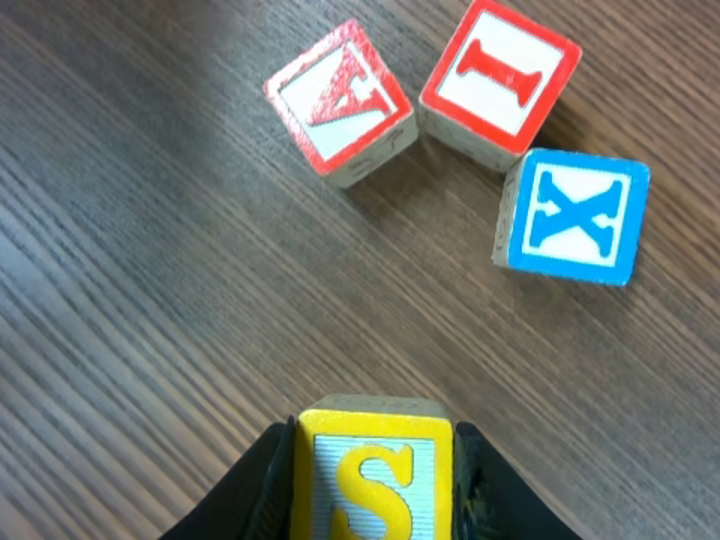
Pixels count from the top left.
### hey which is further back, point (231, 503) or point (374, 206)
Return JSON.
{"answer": "point (374, 206)"}

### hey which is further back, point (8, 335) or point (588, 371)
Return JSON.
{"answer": "point (8, 335)"}

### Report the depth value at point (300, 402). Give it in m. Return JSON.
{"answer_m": 0.161}

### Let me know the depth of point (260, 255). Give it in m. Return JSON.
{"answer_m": 0.161}

